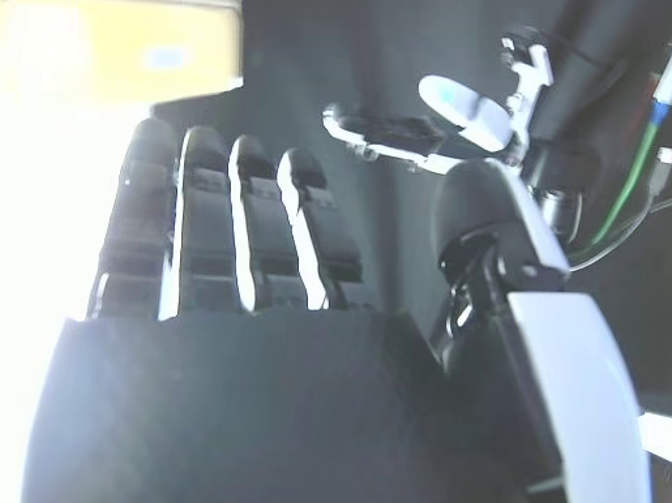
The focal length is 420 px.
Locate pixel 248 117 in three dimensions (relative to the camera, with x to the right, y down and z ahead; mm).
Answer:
(-161, -246, 776)

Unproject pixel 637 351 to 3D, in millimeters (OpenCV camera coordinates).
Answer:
(706, 234, 920)

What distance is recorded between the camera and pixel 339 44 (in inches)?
29.47

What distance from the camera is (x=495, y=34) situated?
0.689 meters

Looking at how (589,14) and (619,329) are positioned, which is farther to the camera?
(619,329)

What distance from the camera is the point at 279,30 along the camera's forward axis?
755 millimetres

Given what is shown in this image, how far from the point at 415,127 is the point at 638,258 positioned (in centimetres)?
66.8

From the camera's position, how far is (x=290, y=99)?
2.532 ft

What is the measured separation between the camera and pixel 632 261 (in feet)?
2.732

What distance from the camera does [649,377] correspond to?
0.945m

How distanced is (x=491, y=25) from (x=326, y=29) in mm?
283

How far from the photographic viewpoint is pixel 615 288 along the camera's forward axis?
0.860 m

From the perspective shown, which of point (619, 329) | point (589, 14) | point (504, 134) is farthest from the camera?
point (619, 329)

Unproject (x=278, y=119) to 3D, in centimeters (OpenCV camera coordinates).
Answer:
(-10.6, -24.5, 77.7)

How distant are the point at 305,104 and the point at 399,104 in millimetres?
173

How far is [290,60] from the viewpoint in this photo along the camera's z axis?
762 millimetres

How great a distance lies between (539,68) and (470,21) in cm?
33.1

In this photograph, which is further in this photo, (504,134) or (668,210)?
(668,210)

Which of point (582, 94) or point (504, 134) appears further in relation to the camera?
point (582, 94)

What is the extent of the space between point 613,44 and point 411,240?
1.565ft

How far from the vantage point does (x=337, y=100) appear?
773 mm

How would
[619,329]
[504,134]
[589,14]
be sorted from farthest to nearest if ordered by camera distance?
[619,329], [589,14], [504,134]

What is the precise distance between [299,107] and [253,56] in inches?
4.79
